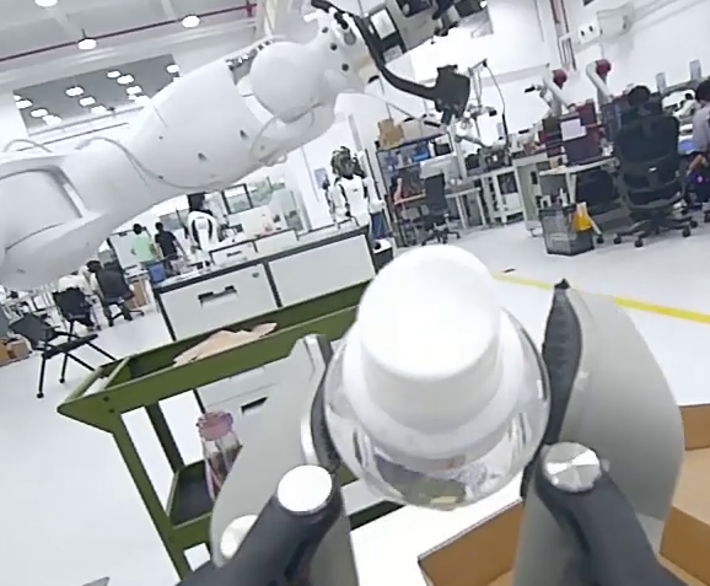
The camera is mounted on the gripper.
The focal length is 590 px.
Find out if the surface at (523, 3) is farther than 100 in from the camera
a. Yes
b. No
a
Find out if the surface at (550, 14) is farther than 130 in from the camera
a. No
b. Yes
b
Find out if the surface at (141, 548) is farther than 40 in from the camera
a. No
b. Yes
b
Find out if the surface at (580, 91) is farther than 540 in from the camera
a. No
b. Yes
a
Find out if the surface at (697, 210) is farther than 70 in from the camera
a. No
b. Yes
b
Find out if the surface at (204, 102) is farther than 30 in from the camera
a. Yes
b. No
b
